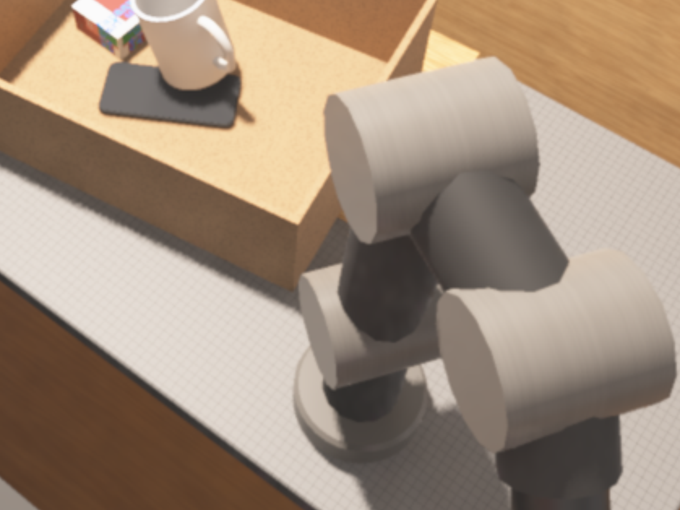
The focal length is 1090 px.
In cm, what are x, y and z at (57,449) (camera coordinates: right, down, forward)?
(-45.9, 31.5, 176.9)

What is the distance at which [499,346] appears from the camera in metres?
0.55

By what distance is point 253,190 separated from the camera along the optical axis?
3.504 ft

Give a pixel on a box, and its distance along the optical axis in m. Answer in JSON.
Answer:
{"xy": [111, 15], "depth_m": 1.123}

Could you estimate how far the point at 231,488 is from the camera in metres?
1.76

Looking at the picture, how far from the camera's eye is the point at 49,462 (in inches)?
69.17

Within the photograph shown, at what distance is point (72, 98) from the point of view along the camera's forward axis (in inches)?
43.68

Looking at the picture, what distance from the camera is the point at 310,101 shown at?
1.13m

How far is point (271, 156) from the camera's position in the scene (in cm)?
109.0

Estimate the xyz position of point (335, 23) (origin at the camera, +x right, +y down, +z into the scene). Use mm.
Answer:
(-5, -246, 1148)

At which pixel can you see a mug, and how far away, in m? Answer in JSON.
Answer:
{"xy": [189, 33], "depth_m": 1.038}

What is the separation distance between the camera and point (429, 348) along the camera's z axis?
0.81 meters

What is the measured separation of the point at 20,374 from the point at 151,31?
0.96m

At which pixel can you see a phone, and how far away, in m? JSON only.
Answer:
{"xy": [166, 99], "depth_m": 1.107}
